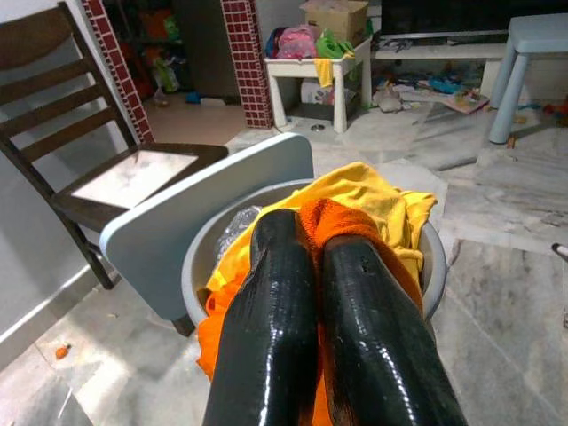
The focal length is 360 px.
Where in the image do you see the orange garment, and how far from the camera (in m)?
[332,223], 0.084 m

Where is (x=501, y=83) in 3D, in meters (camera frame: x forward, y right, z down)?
(1.750, 1.066, -0.636)

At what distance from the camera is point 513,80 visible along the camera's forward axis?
1.473 m

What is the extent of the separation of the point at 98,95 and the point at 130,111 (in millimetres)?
157

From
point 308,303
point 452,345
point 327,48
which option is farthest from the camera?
point 327,48

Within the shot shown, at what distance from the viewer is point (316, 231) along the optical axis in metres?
0.084

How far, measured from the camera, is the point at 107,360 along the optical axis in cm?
99.6

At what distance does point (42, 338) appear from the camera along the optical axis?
42.53 inches

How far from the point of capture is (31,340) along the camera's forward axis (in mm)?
1060

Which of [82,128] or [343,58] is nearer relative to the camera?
[82,128]

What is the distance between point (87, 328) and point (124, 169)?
0.503m

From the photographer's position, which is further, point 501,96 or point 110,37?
point 501,96

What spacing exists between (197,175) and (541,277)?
102.4 cm

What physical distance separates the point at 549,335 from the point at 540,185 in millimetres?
671

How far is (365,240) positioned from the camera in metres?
0.079

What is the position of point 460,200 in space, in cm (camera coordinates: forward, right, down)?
(132.9, 65.0, -4.8)

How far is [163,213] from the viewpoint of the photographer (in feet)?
1.630

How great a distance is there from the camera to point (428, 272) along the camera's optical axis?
1.363ft
